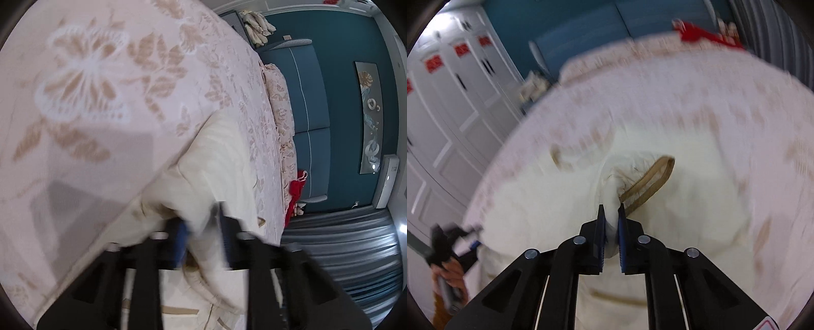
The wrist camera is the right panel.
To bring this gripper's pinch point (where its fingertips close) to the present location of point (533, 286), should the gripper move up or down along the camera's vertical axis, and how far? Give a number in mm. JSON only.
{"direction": "down", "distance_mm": 17}

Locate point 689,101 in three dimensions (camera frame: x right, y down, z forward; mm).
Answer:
(219, -196, 374)

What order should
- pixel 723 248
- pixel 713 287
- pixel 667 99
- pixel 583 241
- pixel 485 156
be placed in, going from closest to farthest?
1. pixel 713 287
2. pixel 583 241
3. pixel 723 248
4. pixel 667 99
5. pixel 485 156

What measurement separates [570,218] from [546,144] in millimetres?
346

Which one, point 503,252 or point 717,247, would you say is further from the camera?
point 503,252

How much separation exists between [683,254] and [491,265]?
1.240 feet

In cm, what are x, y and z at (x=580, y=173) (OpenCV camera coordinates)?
(-6.4, 0.5, 32.3)

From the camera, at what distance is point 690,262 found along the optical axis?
0.061m

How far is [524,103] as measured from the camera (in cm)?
153.9

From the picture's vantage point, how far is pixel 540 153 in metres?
0.483

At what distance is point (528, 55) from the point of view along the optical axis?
4.347 ft

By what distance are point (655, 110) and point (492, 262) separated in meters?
0.560

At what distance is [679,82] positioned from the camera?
0.472 meters

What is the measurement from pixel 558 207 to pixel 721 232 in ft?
0.893

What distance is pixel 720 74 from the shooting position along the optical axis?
43.7cm

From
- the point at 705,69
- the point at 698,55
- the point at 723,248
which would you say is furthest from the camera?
the point at 698,55

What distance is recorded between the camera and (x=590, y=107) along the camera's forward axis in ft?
1.867

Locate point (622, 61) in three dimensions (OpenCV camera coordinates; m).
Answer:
(0.085, -0.799, 0.950)

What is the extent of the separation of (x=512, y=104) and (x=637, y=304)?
1.980 meters

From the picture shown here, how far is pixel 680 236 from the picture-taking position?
18.0 centimetres

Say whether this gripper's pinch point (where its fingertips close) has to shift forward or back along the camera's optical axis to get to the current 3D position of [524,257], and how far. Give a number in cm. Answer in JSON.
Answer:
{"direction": "back", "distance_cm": 6.5}

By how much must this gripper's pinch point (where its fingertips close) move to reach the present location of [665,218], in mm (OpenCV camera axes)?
(75, 29, 76)

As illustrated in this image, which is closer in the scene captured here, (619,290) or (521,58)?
(619,290)

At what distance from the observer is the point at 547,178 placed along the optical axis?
0.349m

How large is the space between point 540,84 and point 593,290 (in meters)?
1.807

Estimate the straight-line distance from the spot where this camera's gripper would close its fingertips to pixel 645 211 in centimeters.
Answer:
10.2

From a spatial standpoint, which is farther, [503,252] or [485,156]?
[485,156]
